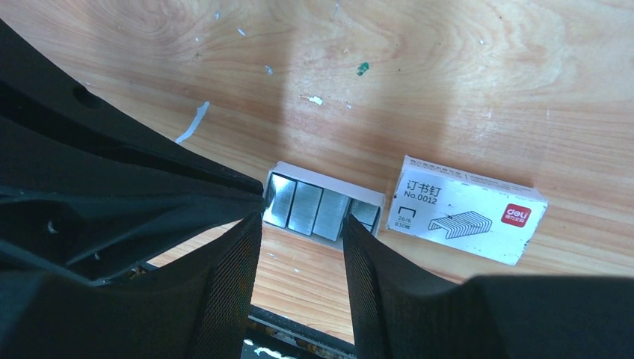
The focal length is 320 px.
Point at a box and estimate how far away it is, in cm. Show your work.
Position in the image: (472, 212)
Endpoints: (395, 189), (534, 230)
Apparent span = sqrt((534 - 395)**2 + (230 - 189)**2) = 145 px
True span ~ 5.4 cm
Distance = focal length * true span / apparent span = 320 * 5.4 / 145 = 11.9 cm
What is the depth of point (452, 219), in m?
0.13
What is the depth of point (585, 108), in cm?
11.8
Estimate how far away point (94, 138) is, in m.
0.11
